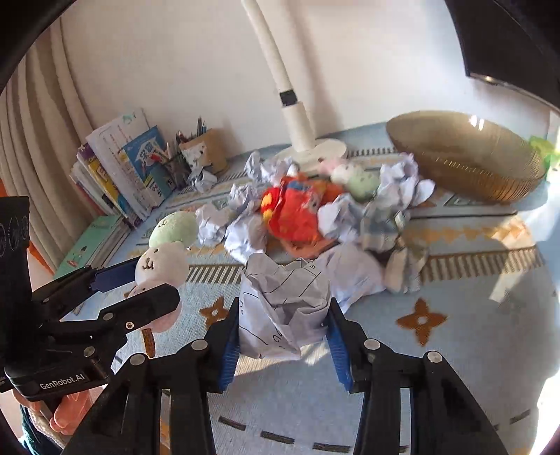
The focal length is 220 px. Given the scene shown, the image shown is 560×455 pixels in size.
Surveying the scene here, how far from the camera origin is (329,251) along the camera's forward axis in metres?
0.19

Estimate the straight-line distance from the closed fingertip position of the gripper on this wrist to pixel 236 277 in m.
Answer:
0.13

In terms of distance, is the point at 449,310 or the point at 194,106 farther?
the point at 194,106

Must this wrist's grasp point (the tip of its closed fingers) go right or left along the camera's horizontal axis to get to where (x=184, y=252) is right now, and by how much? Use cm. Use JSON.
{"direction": "left", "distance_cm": 7.8}

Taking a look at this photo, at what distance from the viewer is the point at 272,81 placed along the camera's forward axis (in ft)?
1.22

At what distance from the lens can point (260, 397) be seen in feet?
0.47

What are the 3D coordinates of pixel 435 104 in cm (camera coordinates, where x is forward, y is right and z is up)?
(30.1, 33.4, 31.5)

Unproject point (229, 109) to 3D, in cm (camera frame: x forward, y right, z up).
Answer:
(44.4, -13.3, 34.4)

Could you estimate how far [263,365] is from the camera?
163mm

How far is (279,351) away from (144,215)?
590 mm

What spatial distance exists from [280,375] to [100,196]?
0.68 metres

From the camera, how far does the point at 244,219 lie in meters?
0.23

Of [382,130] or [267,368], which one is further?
[382,130]

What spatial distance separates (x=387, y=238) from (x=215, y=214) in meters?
0.23

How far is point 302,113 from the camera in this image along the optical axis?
35.7 cm

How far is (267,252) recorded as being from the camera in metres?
0.26

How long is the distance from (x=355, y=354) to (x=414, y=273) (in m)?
0.13

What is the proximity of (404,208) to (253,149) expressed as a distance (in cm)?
43.1

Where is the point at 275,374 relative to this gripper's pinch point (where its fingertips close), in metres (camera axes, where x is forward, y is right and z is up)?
(0.026, -0.007, -0.066)

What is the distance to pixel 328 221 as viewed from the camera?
191 millimetres

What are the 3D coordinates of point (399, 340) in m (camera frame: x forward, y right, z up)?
(0.140, 0.091, -0.071)

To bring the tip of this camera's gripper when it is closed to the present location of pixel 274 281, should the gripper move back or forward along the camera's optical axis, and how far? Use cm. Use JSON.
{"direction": "back", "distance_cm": 2.8}

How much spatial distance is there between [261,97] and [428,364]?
532 mm

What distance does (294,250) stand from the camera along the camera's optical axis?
0.715 feet

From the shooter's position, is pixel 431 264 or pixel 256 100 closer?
pixel 431 264

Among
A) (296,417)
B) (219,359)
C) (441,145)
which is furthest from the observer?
(441,145)

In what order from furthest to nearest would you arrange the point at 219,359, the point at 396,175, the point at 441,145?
the point at 441,145 > the point at 396,175 > the point at 219,359
